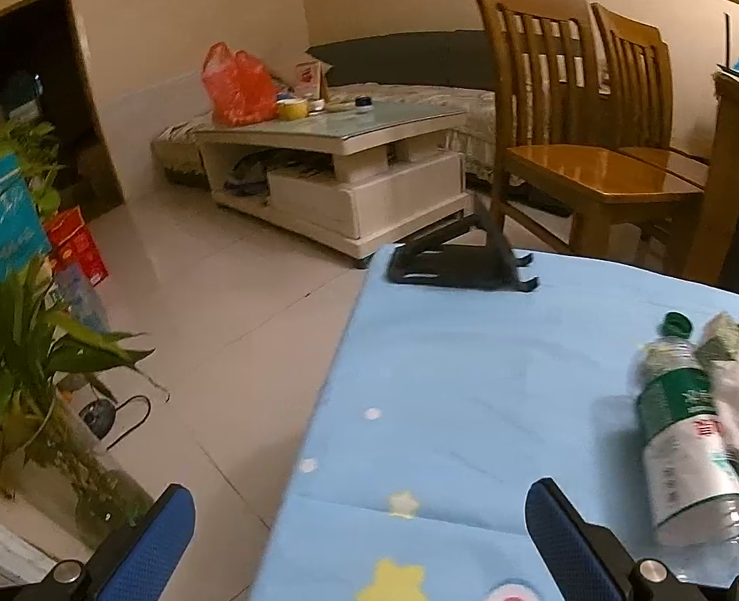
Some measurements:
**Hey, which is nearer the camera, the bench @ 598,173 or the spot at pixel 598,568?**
the spot at pixel 598,568

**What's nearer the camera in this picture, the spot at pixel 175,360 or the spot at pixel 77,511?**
the spot at pixel 77,511

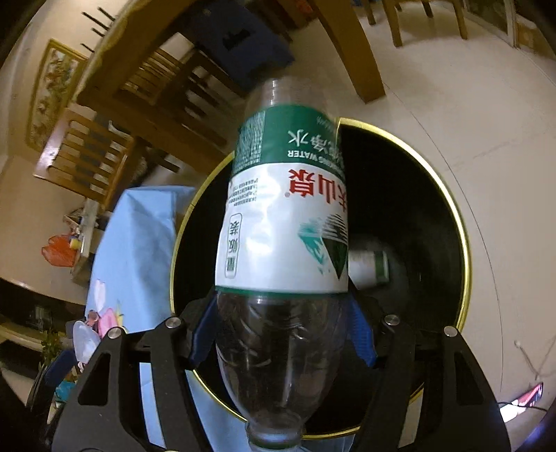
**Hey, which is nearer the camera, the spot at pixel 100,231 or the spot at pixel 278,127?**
the spot at pixel 278,127

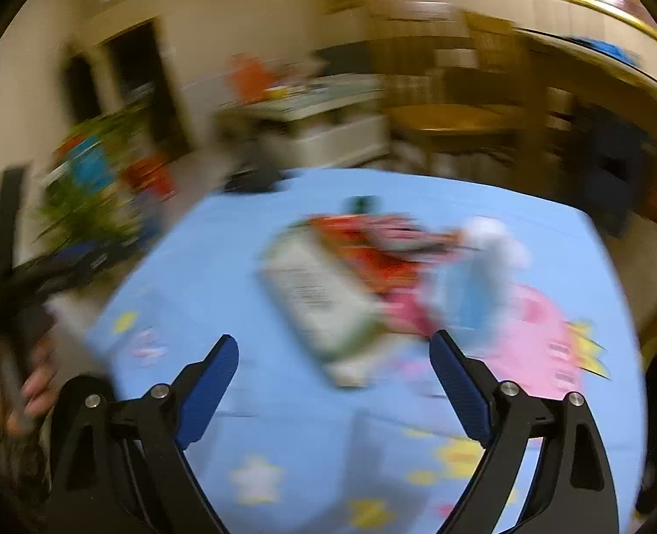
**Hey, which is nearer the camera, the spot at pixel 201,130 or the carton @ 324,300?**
the carton @ 324,300

